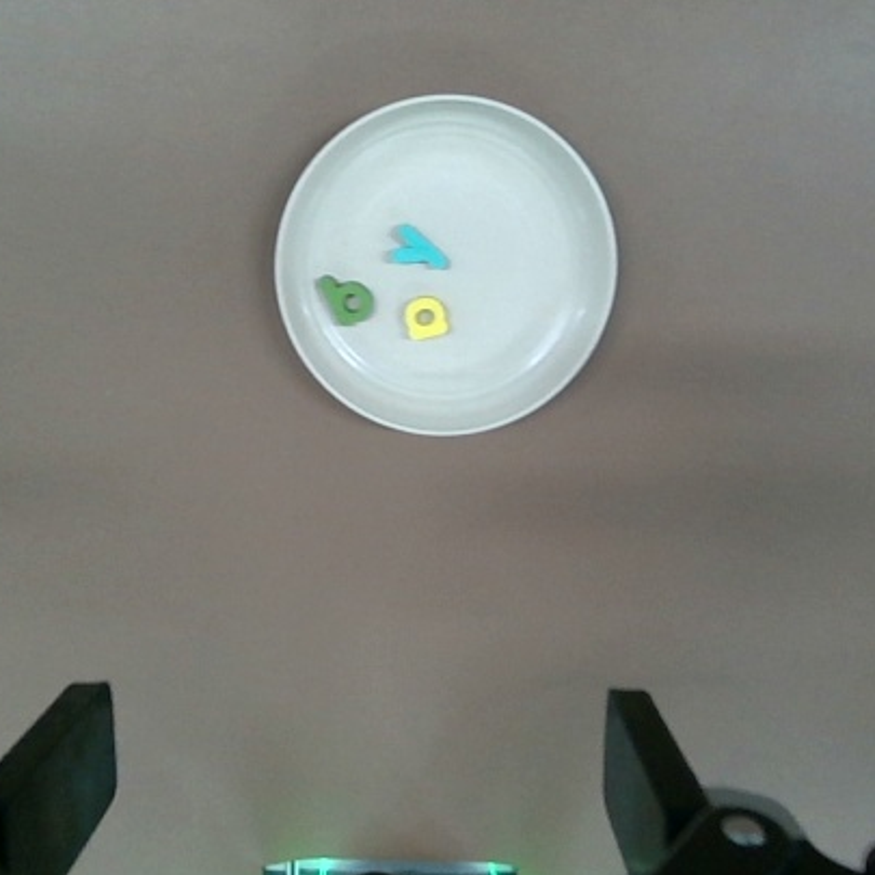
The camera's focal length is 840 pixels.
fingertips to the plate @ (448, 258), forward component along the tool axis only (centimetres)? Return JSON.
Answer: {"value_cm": 35.4}
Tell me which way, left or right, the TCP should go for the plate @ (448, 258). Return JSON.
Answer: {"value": "right"}
